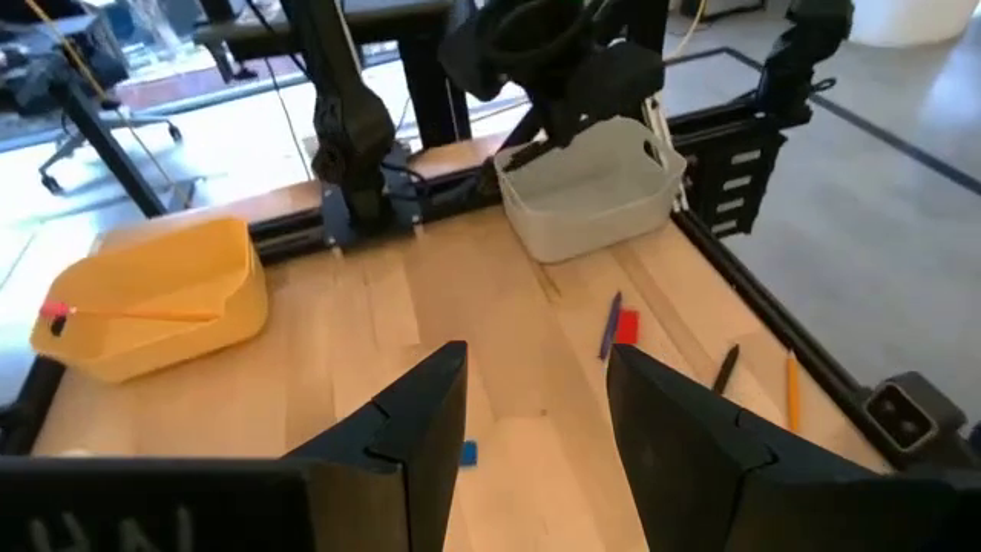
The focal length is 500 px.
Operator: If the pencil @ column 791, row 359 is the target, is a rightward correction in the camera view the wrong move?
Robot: no
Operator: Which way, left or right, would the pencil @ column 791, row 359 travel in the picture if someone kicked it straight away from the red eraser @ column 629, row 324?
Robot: right
